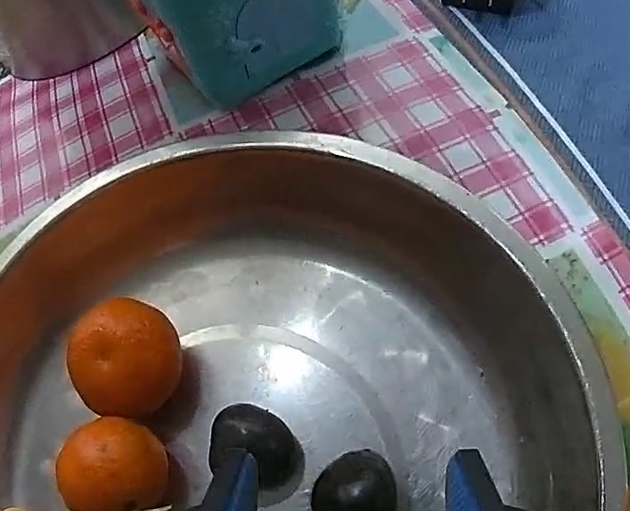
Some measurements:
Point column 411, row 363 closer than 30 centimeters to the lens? yes
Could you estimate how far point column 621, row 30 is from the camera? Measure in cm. 23.8 centimeters
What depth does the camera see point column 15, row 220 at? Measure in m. 0.234 meters
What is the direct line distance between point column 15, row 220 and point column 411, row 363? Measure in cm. 19.3 centimeters
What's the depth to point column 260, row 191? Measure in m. 0.194 meters
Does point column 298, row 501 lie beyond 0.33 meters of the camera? no
